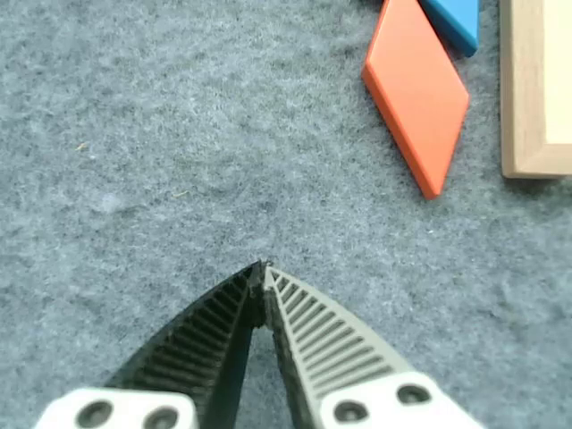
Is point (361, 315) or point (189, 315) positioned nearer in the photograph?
point (189, 315)

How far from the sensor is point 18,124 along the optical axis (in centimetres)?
14.6

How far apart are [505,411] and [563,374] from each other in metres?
0.021

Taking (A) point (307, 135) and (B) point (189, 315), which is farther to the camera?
(A) point (307, 135)

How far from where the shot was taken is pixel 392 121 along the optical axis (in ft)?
0.418

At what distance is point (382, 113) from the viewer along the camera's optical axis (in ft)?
0.425

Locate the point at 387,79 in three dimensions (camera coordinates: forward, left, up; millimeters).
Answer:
(128, -32, 43)

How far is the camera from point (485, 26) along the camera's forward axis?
0.449ft

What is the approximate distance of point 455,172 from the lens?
0.133 meters

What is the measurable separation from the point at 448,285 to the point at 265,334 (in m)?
0.061

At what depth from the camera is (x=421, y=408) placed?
7.1 centimetres

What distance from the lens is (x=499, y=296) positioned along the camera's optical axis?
0.417ft

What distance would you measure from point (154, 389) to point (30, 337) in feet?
0.283

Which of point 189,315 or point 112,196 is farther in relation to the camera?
point 112,196

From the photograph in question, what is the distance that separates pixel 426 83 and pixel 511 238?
0.184ft

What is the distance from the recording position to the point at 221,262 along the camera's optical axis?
0.135 m

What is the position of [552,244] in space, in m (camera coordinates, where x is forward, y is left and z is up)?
(0.128, -0.084, -0.009)

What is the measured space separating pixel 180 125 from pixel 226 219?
37 millimetres

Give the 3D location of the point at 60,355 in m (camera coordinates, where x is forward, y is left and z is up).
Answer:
(0.138, 0.076, -0.047)

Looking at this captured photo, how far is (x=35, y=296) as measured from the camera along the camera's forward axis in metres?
0.141

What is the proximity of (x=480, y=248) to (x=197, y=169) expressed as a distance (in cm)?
9.6
